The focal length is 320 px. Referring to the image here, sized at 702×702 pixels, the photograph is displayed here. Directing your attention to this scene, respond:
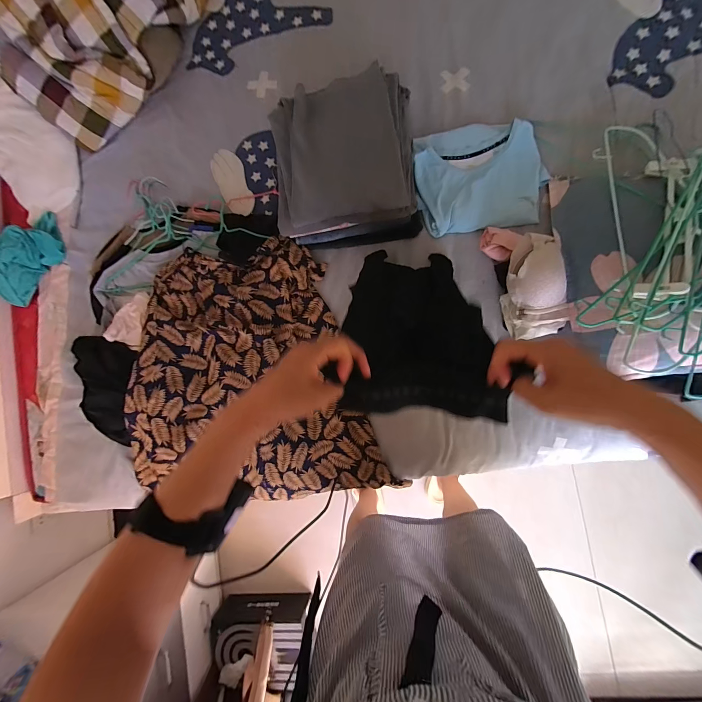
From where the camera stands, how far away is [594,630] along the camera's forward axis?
1.05 metres

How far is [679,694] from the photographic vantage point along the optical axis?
0.88 metres

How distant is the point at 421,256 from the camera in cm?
74.1

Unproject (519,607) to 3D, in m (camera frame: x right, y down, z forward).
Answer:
(0.268, 0.410, 0.504)

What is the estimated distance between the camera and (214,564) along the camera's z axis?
1.18 metres

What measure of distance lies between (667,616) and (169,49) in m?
2.02

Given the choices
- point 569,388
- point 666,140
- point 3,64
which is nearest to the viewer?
point 569,388

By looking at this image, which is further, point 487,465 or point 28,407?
point 28,407

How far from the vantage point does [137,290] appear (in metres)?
0.81

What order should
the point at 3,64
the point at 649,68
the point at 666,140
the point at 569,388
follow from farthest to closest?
the point at 3,64 → the point at 649,68 → the point at 666,140 → the point at 569,388

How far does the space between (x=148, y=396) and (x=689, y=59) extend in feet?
4.56

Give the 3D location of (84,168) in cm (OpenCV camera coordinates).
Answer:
(-74.1, -50.7, 87.8)

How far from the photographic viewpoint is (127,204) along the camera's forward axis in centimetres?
87.3

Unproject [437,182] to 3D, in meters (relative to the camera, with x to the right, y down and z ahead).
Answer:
(0.198, -0.385, 0.719)

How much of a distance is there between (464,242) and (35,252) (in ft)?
3.77

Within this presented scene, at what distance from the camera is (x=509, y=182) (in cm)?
68.5

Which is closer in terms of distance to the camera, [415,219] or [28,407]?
[415,219]

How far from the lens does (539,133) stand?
0.74 m

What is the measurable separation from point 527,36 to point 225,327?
0.97m

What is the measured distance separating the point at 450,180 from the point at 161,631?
2.792 feet

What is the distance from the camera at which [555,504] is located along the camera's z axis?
1054 millimetres

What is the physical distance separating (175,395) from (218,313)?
0.22m

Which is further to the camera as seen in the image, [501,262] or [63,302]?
[63,302]
